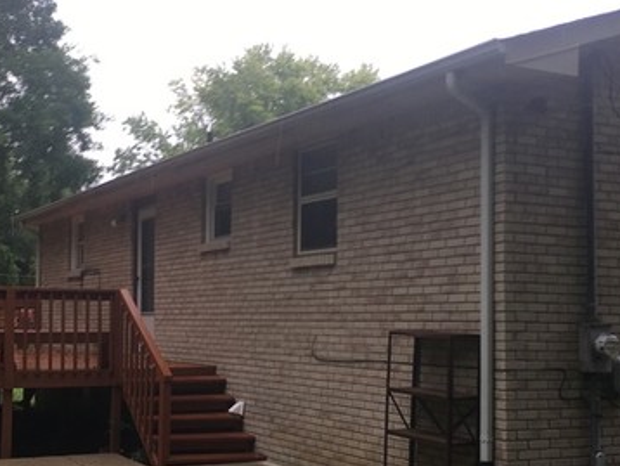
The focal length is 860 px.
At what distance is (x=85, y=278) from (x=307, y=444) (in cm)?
712

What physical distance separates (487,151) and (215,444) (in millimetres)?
4134

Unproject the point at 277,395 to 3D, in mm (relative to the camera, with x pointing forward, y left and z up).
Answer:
(8277, 311, -1584)

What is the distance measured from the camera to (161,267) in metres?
11.1

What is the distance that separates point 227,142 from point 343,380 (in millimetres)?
2621

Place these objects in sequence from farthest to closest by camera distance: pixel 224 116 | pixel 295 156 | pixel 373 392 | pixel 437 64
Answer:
pixel 224 116 → pixel 295 156 → pixel 373 392 → pixel 437 64

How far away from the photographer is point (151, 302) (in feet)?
37.9

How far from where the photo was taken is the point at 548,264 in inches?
235

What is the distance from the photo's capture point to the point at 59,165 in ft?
104

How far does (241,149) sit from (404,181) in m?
2.15

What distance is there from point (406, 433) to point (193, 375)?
12.4 feet

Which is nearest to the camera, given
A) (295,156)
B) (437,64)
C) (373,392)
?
(437,64)

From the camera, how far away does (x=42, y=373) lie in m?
8.35

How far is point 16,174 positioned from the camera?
3140cm

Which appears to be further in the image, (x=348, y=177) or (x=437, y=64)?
(x=348, y=177)

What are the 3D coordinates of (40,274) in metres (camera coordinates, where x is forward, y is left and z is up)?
(16.67, 5.38, -0.82)

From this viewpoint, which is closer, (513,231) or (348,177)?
(513,231)

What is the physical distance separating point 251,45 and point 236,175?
3822cm

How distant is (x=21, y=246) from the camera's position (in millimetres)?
34464

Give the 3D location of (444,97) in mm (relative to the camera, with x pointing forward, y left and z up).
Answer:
(6408, -954, 968)

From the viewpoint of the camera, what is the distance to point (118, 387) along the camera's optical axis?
345 inches

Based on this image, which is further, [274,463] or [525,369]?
[274,463]

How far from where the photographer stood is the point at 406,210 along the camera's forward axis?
686 cm
